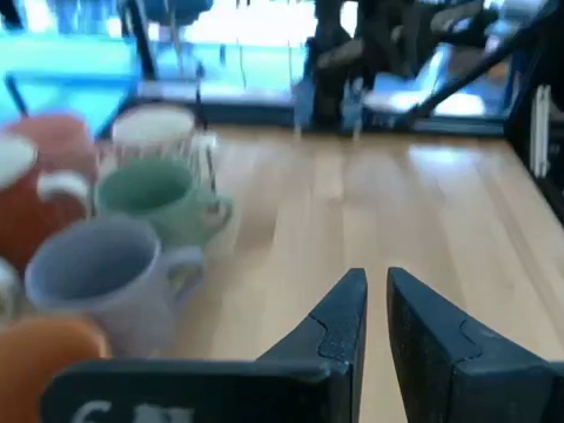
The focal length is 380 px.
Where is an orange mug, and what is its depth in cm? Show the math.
Location: (54, 129)
Opposite edges: (3, 127), (94, 150)
Apparent span = sqrt((94 - 3)**2 + (150 - 127)**2) = 94 px
Real span ~ 9.4 cm
Depth = focal length * real span / apparent span = 380 * 9.4 / 94 = 38.0 cm
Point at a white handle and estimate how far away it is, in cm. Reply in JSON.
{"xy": [67, 182], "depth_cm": 33.2}
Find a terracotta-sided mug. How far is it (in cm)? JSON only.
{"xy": [14, 207], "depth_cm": 31.0}
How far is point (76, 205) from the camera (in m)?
0.355
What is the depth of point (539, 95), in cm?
67.5
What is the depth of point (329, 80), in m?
0.640
